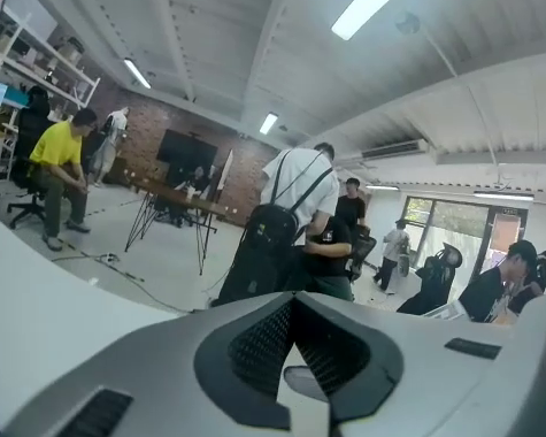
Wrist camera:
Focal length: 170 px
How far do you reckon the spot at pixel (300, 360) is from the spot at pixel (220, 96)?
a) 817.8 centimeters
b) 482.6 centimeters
b)
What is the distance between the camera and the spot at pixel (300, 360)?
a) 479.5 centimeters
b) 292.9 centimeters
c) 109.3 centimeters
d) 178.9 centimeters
c)
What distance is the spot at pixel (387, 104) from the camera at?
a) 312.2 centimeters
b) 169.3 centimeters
b)
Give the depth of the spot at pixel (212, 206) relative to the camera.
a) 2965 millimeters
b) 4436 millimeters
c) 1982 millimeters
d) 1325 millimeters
c)
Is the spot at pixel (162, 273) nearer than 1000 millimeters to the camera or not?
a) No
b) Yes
a)
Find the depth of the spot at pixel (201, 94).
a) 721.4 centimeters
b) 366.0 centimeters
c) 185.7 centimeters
b)
